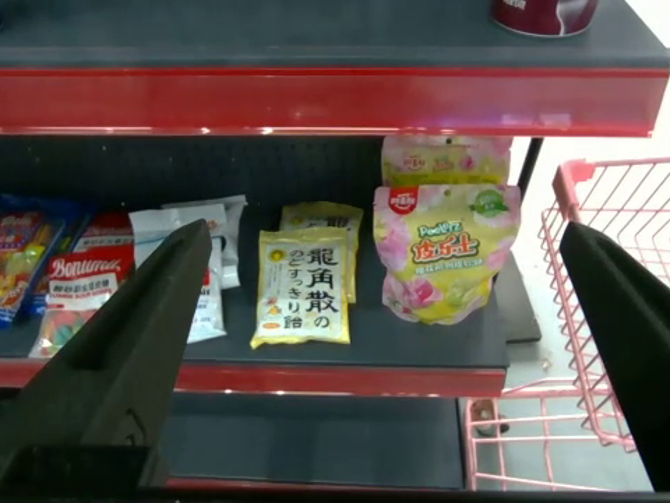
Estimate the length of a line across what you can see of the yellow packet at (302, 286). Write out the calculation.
Actual span ~ 11.9 cm
Edges: (258, 288), (343, 286)
Apparent span = sqrt((343 - 258)**2 + (288 - 286)**2) = 85 px
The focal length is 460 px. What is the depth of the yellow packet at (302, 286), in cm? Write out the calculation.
Distance = focal length * actual span / apparent span = 460 * 11.9 / 85 = 64.4 cm
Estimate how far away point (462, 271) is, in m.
0.561
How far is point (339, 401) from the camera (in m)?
0.968
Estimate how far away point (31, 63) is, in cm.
27.6
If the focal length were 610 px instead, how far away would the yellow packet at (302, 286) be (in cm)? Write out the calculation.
Distance = focal length * actual span / apparent span = 610 * 11.9 / 85 = 85.4 cm
